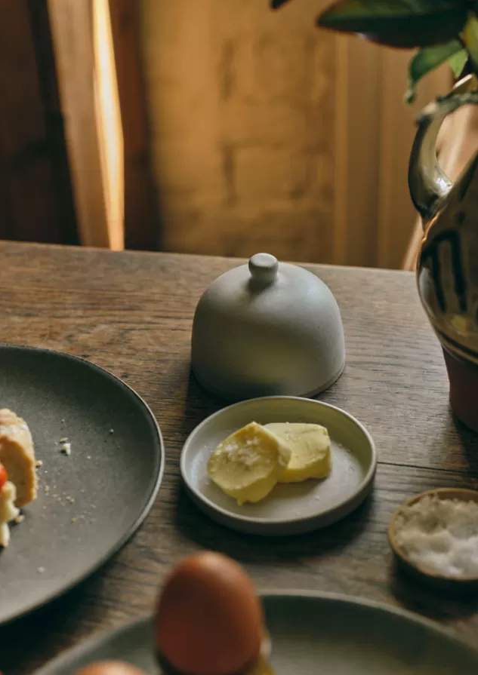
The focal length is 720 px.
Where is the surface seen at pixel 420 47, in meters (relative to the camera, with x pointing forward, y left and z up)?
(0.48, -0.12, 0.19)

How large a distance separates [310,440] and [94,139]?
130cm

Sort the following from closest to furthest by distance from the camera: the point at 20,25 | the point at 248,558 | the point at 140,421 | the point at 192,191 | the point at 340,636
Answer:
the point at 340,636, the point at 248,558, the point at 140,421, the point at 20,25, the point at 192,191

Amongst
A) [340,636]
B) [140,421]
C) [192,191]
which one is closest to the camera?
[340,636]

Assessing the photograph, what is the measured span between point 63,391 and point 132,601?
0.85 feet

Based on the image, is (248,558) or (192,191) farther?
(192,191)

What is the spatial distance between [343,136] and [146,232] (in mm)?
553

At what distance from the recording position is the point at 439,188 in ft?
1.94

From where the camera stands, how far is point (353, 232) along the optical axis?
1.74 metres

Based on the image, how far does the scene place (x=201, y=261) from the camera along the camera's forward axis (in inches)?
37.7

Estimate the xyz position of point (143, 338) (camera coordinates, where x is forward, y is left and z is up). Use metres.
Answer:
(0.79, 0.11, 0.00)

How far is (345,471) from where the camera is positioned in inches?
22.6

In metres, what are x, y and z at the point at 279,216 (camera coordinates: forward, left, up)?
(1.77, -0.10, 0.30)

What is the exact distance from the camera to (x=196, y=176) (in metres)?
1.77

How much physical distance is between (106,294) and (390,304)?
0.34 meters

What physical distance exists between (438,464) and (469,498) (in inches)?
2.9

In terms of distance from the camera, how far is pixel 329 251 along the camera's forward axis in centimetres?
180

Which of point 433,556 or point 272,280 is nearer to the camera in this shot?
point 433,556

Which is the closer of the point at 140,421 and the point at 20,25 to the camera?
the point at 140,421

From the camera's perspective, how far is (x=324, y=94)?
1.61 meters

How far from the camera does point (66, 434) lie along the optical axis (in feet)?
2.09

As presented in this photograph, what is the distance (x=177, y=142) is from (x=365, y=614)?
4.84 ft

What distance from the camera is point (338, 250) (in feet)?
5.80
